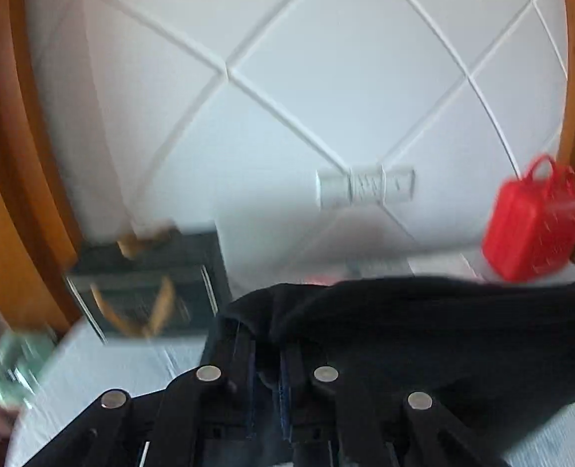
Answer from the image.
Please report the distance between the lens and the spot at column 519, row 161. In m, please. 0.756 meters
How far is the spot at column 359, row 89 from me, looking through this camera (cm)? 60.9 centimeters
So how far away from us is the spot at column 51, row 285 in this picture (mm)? 602 millimeters
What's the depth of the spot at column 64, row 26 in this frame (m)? 0.410 meters
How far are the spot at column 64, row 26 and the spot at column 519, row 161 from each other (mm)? 1291 millimeters
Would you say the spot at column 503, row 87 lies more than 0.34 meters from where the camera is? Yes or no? Yes
